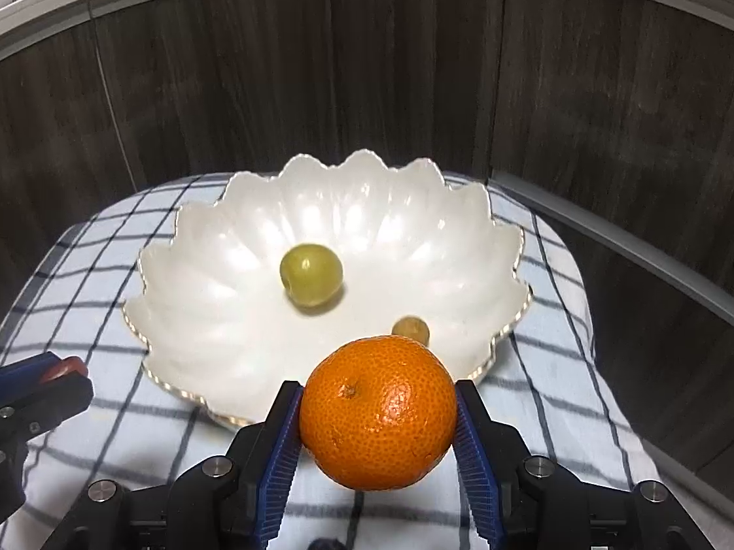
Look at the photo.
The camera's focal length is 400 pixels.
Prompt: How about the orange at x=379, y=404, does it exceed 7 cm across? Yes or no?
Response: no

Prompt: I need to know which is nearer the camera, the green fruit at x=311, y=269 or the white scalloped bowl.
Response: green fruit

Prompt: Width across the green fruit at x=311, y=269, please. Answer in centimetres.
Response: 4.5

